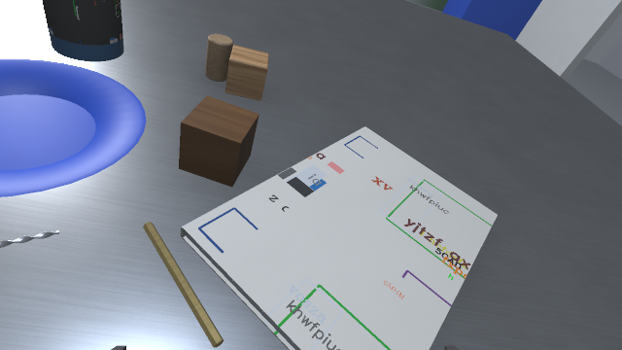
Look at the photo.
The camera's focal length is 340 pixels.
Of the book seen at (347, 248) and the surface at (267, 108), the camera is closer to the book seen at (347, 248).
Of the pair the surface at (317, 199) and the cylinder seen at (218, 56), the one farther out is the cylinder seen at (218, 56).
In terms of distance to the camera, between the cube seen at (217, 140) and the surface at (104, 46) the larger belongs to the surface at (104, 46).
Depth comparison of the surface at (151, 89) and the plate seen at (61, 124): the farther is the surface at (151, 89).
